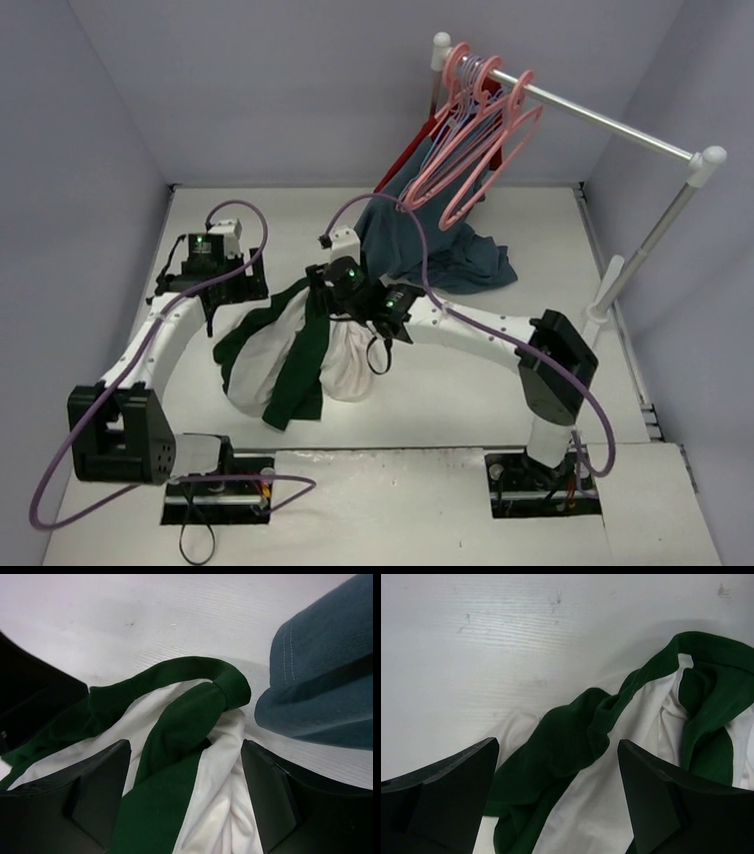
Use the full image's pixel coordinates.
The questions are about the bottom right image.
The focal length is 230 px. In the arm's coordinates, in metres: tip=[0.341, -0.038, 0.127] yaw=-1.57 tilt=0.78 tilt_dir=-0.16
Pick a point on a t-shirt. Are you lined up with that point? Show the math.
T-shirt: at (573, 732)
Spot straight below the gripper: (547, 726)
Offset right in the picture ≈ 0.025 m
Offset up in the picture ≈ -0.006 m
Picture right, in the arm's axes = (cos(yaw), sin(yaw)) = (cos(-1.57), sin(-1.57)) = (0.001, -1.000)
Picture up, in the arm's axes = (-sin(yaw), cos(yaw)) = (1.000, 0.001)
Move = offset right × picture right + offset up × picture up = 0.025 × (0.001, -1.000) + (-0.006) × (1.000, 0.001) = (-0.006, -0.025) m
New position = tip + move = (0.341, -0.038) + (-0.006, -0.025) = (0.335, -0.063) m
Length of the move = √((-0.006)² + (-0.025)²) = 0.026 m
Lined up (within 0.02 m)? 0.026 ≥ 0.02, so no
